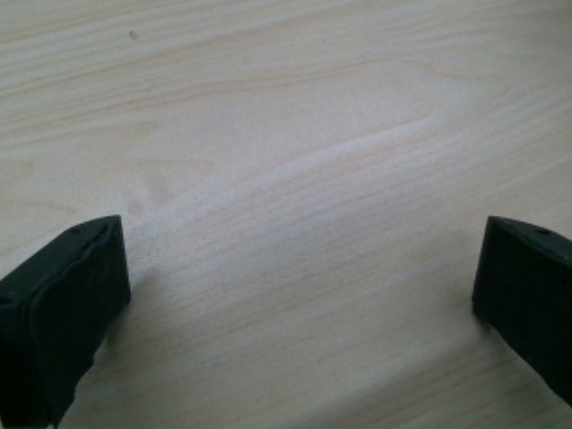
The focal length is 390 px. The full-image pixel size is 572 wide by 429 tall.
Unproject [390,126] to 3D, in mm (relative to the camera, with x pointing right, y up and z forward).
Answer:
(33, 28, 126)

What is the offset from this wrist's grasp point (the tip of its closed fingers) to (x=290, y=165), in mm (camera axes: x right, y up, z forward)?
(-2, 22, 4)

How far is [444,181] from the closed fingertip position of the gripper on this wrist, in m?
0.046

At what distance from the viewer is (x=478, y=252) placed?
10.7cm

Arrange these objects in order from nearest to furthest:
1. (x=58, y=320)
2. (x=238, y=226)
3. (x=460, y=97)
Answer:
1. (x=58, y=320)
2. (x=238, y=226)
3. (x=460, y=97)

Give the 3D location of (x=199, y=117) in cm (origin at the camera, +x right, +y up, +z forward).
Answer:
(-2.8, 3.2, 12.5)

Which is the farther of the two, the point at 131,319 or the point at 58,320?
the point at 131,319

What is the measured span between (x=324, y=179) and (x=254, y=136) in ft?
0.087

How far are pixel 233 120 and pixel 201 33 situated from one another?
44 millimetres

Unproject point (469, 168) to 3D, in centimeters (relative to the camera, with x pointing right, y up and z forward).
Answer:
(5.5, 1.4, 11.9)

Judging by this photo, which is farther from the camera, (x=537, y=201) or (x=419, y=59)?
(x=419, y=59)

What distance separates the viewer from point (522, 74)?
138mm

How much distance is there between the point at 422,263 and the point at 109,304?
78 millimetres

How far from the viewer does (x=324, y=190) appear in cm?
11.4

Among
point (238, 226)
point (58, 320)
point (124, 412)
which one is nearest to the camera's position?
point (58, 320)

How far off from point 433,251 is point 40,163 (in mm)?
119

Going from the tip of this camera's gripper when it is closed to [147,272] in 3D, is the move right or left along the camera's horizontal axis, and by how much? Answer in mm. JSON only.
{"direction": "left", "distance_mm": 41}

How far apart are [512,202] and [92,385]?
122 mm

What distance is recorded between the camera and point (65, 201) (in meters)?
0.110

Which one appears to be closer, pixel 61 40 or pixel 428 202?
pixel 428 202

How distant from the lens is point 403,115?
0.421ft

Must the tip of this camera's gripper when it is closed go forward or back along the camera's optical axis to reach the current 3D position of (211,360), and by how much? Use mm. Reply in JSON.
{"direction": "back", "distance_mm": 22}

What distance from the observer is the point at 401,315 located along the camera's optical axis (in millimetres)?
99

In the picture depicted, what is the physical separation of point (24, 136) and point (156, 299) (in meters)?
0.072

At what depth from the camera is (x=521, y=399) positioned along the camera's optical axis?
0.299 ft

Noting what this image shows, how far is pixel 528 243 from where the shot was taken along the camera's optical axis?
7.6 centimetres

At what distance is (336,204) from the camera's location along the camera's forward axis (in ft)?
0.369
